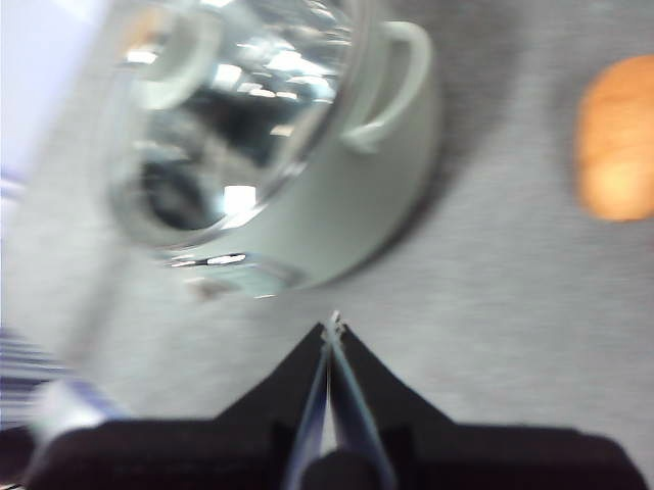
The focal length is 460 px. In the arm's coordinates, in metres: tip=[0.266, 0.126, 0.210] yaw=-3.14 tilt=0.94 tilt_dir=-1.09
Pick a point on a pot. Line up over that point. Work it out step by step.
Pot: pixel (347, 194)
Going straight down, the gripper lands at: (505, 401)
Offset right in the image ≈ -0.056 m
Offset up in the image ≈ 0.116 m
Image right, in the arm's axes = (cos(yaw), sin(yaw)) = (cos(-3.14), sin(-3.14)) = (-1.000, -0.002)
Image up, in the arm's axes = (-sin(yaw), cos(yaw)) = (0.002, -1.000)
Move = offset right · image right + offset up · image up = -0.056 · (-1.000, -0.002) + 0.116 · (0.002, -1.000) = (0.056, -0.116) m
Goal = tip + move = (0.266, 0.126) + (0.056, -0.116) = (0.322, 0.010) m
Distance to move = √(0.056² + (-0.116)²) = 0.129 m
Lined up to begin with (within 0.02 m)? 0.129 ≥ 0.02, so no
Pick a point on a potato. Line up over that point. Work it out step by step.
Potato: pixel (616, 138)
Going straight down, the gripper lands at: (505, 401)
Offset right in the image ≈ 0.090 m
Offset up in the image ≈ 0.123 m
Image right, in the arm's axes = (cos(yaw), sin(yaw)) = (cos(-3.14), sin(-3.14)) = (-1.000, -0.002)
Image up, in the arm's axes = (-sin(yaw), cos(yaw)) = (0.002, -1.000)
Move = offset right · image right + offset up · image up = 0.090 · (-1.000, -0.002) + 0.123 · (0.002, -1.000) = (-0.090, -0.123) m
Goal = tip + move = (0.266, 0.126) + (-0.090, -0.123) = (0.176, 0.003) m
Distance to move = √((-0.090)² + (-0.123)²) = 0.152 m
Lined up to begin with (within 0.02 m)? 0.152 ≥ 0.02, so no
